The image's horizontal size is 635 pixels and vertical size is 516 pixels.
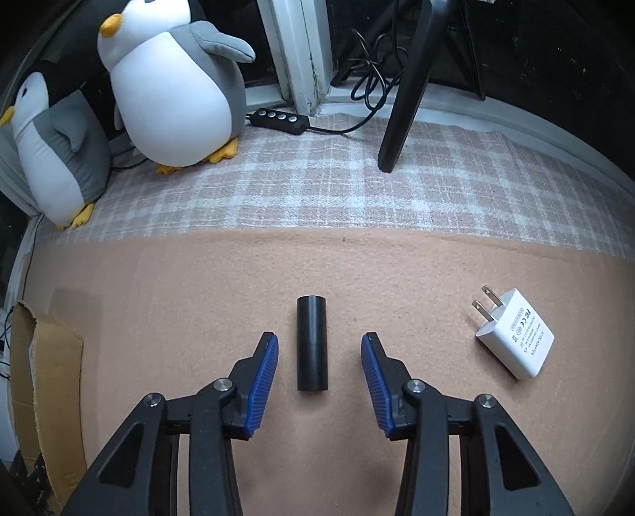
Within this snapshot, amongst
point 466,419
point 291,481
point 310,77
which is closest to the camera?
point 466,419

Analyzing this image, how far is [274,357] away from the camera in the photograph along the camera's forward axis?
113mm

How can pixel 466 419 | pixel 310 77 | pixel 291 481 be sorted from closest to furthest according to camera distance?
pixel 466 419 → pixel 291 481 → pixel 310 77

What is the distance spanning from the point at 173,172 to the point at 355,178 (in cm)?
19.9

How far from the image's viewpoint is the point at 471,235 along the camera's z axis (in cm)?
15.2

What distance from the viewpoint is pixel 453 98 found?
198mm

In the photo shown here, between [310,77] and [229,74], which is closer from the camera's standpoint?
[229,74]

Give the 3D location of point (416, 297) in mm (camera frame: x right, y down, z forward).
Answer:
(60, 14, 142)

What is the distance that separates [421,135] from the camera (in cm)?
19.8

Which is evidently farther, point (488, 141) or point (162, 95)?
point (488, 141)

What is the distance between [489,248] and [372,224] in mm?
90

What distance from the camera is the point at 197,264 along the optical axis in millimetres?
170

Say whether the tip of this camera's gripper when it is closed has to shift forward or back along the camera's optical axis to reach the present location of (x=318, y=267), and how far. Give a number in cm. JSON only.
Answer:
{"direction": "forward", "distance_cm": 2.8}

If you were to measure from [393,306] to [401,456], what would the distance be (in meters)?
0.093

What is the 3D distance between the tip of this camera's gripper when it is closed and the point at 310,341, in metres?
0.006

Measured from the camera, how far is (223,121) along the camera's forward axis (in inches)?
6.93

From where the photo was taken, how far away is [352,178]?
0.183m

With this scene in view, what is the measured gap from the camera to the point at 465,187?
0.170 meters

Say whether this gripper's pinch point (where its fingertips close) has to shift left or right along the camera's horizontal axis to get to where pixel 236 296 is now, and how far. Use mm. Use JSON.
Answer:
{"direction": "left", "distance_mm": 55}

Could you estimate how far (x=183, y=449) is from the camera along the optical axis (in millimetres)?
119

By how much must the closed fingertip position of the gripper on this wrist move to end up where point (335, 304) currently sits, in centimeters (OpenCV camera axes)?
(0.9, -1.9, 1.7)

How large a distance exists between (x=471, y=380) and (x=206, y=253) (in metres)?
0.203

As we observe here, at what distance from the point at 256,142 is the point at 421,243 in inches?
7.31

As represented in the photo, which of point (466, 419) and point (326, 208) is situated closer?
point (466, 419)

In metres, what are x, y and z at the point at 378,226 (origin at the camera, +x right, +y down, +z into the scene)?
(0.041, -0.033, 0.164)

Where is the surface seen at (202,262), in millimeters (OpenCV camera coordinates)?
(-87, -9, 170)

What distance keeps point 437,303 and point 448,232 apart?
0.178 ft
